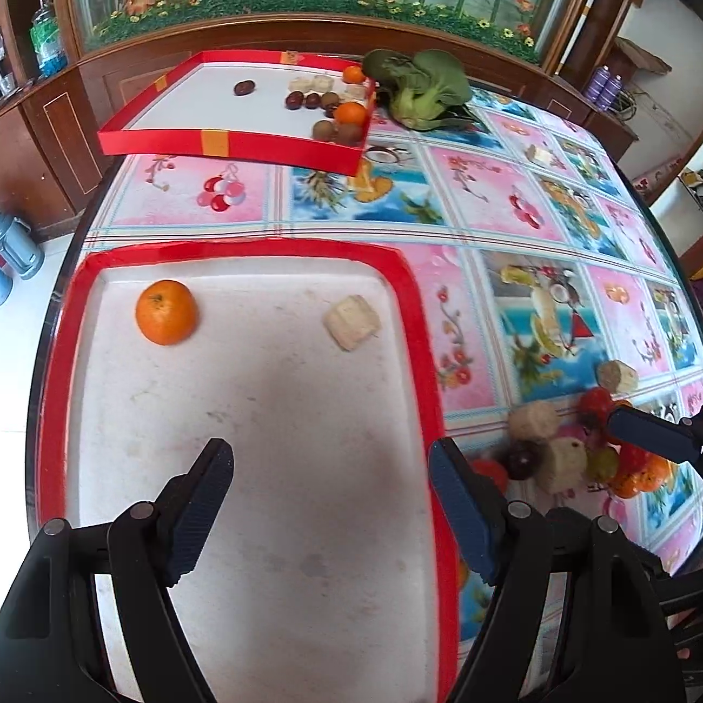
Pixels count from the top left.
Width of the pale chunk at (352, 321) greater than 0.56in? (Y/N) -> Y
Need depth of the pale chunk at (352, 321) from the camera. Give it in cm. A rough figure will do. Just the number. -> 17
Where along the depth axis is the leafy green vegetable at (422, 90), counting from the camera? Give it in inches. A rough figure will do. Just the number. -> 10
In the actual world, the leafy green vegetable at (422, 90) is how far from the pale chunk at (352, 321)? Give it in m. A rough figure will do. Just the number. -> 0.29
